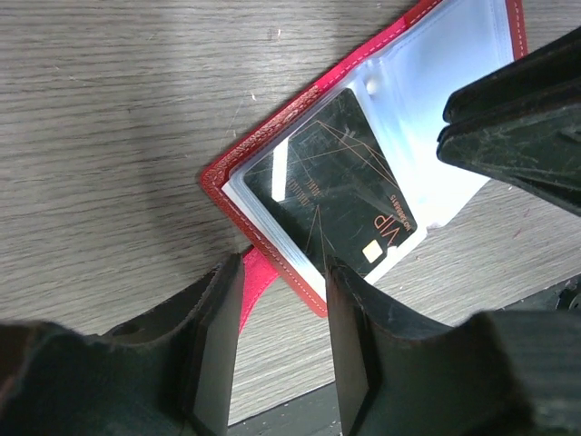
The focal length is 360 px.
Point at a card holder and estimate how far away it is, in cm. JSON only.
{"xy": [341, 177], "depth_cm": 15.0}
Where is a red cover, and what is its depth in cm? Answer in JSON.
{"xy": [216, 174], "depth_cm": 13.5}
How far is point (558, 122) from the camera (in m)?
0.10
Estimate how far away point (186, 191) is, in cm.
13.4
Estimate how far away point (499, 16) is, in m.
0.15
